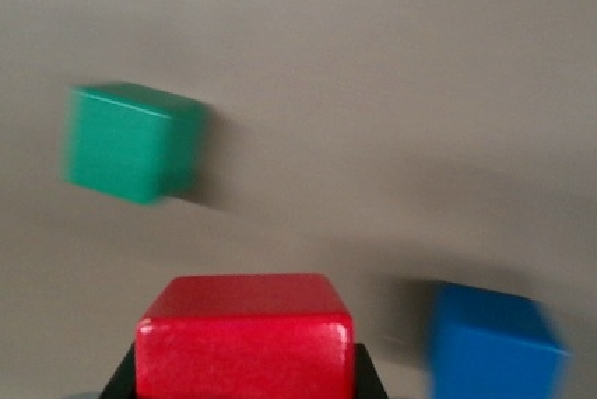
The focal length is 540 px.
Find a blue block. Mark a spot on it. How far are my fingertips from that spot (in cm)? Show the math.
Where the fingertips would meet: pixel (255, 370), depth ≈ 16.4 cm
Blue block: pixel (498, 356), depth ≈ 23.9 cm
Ahead = object depth - fingertip depth = 23.9 - 16.4 = 7.5 cm
Right of the fingertips ≈ 10.3 cm
Down from the fingertips ≈ 2.2 cm
Total distance = sqrt(ahead^2 + right^2 + down^2) = sqrt(7.5^2 + 10.3^2 + 2.2^2) = 12.9 cm
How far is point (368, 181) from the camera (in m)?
0.283
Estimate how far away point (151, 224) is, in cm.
31.4
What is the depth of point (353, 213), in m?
0.288
